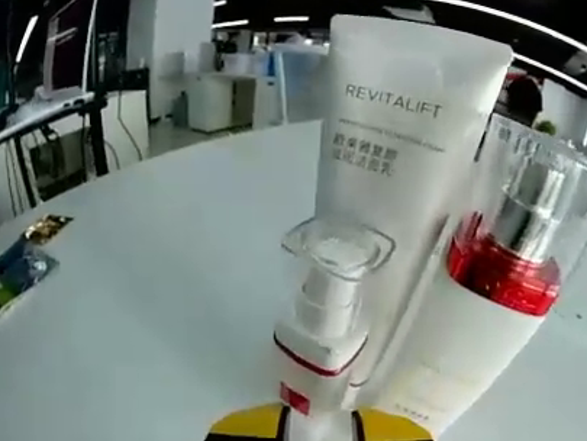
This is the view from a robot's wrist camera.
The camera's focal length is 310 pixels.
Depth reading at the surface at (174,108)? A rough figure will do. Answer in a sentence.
It's about 3787 millimetres away.
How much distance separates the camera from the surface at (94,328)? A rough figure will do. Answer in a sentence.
I'd say 184 millimetres.
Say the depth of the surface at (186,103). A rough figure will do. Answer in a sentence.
I'd say 3665 millimetres.
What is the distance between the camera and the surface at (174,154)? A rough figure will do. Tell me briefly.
524 millimetres, roughly.
